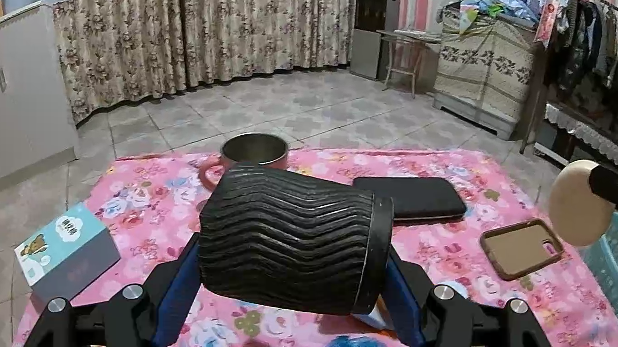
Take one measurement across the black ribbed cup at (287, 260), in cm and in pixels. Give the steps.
Actual size ≈ 5.6 cm
Edges: (277, 308), (307, 175)
Size in pixels = √((307 − 277)² + (308 − 175)²) = 136 px
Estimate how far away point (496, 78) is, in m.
1.547
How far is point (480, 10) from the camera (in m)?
1.432
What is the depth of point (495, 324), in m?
0.057
